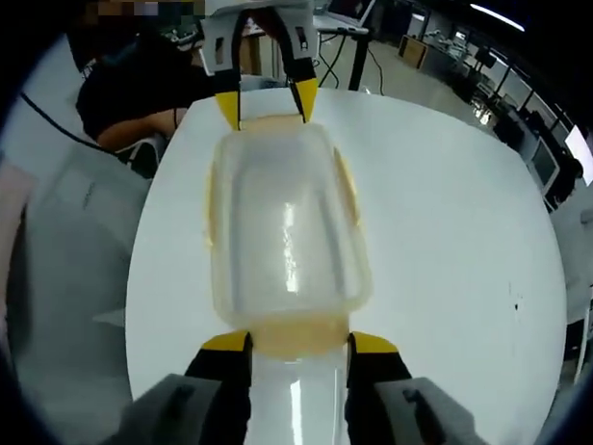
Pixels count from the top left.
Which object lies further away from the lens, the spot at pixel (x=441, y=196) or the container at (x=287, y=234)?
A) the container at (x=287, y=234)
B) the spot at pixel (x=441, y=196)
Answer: B
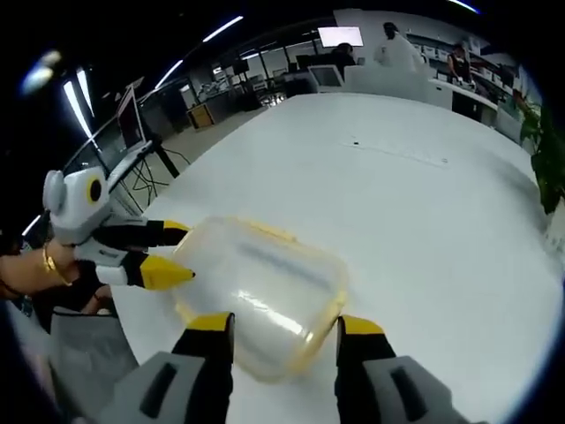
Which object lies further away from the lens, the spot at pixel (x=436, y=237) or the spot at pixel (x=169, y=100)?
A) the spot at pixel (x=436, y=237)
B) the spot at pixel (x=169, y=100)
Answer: B
